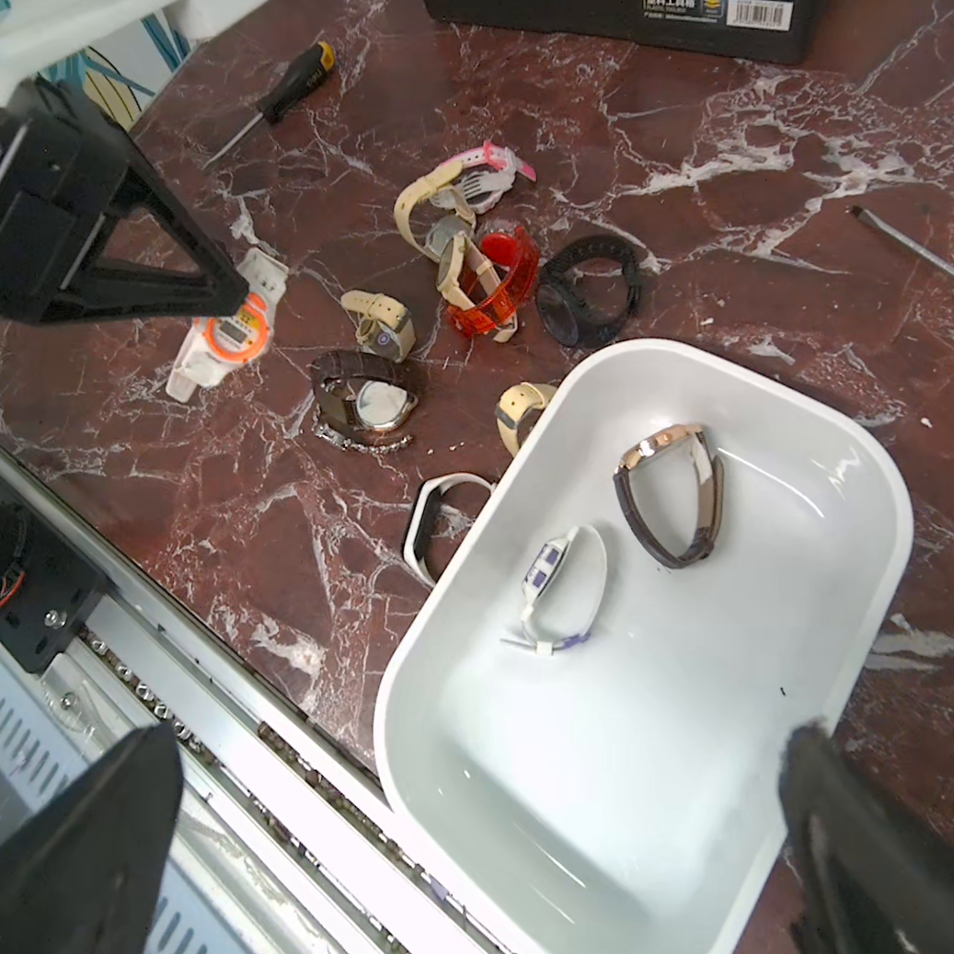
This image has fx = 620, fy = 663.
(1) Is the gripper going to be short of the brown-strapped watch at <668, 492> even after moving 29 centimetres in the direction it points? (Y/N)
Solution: N
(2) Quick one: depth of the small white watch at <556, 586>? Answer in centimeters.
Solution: About 34.2 centimetres
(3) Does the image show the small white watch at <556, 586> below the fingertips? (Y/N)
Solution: N
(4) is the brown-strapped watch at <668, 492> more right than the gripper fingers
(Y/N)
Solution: Y
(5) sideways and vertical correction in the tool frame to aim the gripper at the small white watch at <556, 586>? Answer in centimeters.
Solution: Right: 4.7 centimetres, down: 14.9 centimetres
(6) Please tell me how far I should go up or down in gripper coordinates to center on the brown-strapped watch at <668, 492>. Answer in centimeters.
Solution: Down: 10.8 centimetres
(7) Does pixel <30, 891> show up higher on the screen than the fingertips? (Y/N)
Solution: N
